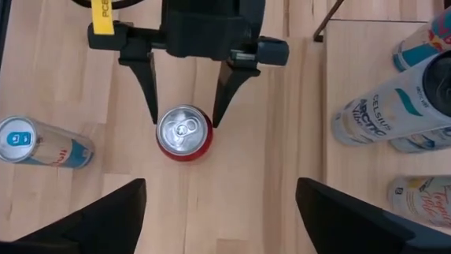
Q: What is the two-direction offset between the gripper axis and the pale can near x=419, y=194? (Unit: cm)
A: right by 22.8, down by 9.2
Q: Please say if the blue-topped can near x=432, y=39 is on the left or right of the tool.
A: right
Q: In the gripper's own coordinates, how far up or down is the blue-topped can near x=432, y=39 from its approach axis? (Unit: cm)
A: up by 6.6
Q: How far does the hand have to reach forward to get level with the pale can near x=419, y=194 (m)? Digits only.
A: 0.142
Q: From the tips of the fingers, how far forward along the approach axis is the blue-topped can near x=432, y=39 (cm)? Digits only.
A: 21.0
